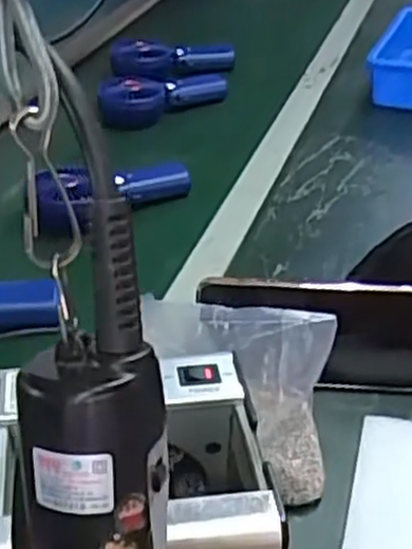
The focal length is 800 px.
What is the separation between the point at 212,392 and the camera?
0.393m

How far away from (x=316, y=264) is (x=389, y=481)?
0.262 m

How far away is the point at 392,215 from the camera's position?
82.7 cm

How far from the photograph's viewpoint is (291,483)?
1.667 ft

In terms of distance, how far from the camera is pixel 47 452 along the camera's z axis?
198 millimetres

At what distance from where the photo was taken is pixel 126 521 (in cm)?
20.2

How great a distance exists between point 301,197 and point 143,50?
416mm

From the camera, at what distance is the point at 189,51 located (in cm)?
118.2

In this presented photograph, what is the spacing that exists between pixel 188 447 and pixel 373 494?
17.2 cm

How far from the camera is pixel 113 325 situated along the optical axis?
0.650 feet

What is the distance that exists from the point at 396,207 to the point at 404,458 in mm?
364

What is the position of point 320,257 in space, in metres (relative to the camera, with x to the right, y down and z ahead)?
(0.106, -0.015, 0.752)

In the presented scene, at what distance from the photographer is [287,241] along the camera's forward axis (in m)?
0.773

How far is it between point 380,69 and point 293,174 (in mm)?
236

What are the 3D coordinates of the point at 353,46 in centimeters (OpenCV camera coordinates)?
(21.9, -33.8, 123.8)

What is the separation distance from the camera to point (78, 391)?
19.4 centimetres

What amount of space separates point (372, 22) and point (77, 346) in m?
1.212

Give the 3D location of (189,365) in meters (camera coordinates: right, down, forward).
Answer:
(-0.009, 0.047, 0.406)
